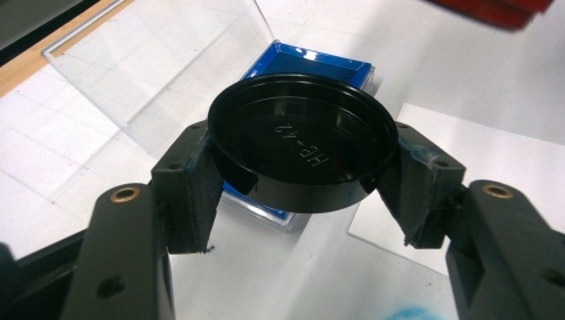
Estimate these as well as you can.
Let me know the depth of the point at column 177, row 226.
It's roughly 6.4 cm from the lens.
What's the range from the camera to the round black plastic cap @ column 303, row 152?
It's roughly 8.4 cm from the lens.
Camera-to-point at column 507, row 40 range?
That's 23.2 cm.
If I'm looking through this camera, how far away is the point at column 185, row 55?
Estimated at 19.1 cm.
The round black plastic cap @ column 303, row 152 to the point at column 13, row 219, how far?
Roughly 21.9 cm.
